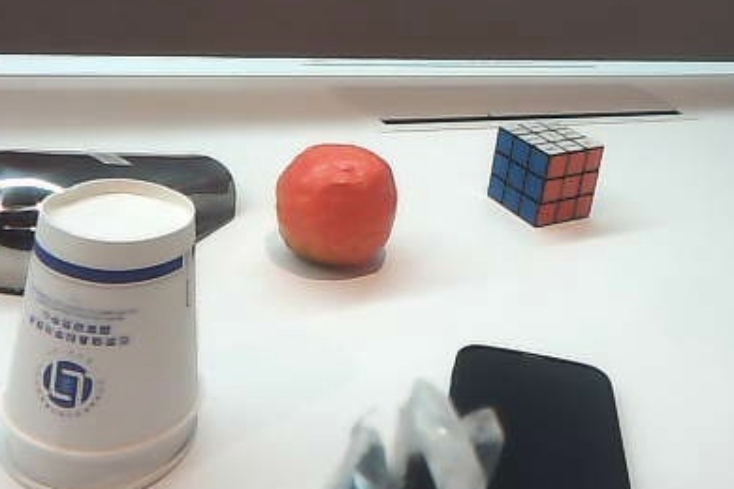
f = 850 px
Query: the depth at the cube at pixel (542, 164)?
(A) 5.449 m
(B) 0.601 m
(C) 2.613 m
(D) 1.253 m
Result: B
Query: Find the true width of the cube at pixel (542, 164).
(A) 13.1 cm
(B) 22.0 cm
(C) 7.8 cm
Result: C
